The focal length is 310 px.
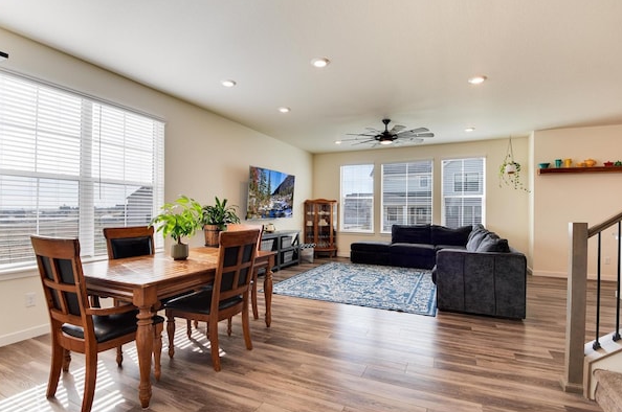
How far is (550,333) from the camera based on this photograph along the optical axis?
2993 millimetres

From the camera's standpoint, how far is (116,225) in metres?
3.59

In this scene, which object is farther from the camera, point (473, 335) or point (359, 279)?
point (359, 279)

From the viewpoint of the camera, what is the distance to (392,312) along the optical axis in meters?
3.54

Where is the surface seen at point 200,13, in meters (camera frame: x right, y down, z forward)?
(-0.85, -1.49, 2.38)

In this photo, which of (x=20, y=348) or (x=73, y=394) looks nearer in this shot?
(x=73, y=394)

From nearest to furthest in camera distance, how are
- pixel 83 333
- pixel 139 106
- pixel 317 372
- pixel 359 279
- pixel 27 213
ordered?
pixel 83 333, pixel 317 372, pixel 27 213, pixel 139 106, pixel 359 279

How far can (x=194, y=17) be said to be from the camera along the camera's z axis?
244cm

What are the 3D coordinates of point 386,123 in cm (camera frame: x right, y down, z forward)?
(125, -135, 509)

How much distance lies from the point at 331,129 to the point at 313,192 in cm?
276

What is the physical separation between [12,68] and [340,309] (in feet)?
13.0

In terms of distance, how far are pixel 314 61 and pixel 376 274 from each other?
377cm

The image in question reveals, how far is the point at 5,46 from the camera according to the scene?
8.76 feet

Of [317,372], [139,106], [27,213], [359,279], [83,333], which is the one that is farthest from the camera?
[359,279]

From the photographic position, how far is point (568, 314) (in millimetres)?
2083

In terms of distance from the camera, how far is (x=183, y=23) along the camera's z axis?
99.0 inches

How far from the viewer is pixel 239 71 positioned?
3.39 meters

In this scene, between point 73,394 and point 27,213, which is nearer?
point 73,394

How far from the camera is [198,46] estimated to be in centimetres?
287

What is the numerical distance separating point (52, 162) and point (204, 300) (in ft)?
7.04

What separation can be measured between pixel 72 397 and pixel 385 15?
135 inches

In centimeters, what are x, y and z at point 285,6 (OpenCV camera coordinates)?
(-19, -148, 230)

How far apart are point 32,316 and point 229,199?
2935 millimetres
